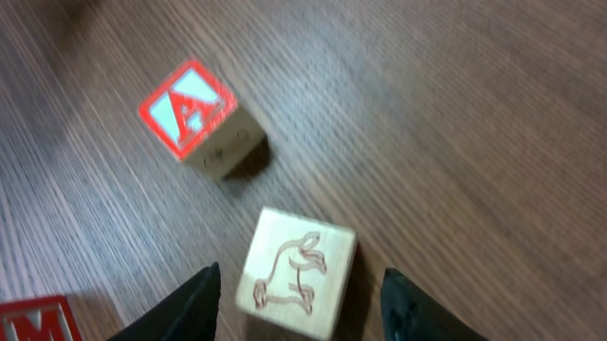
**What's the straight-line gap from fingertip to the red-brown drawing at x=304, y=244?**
Close to 0.6 inches.

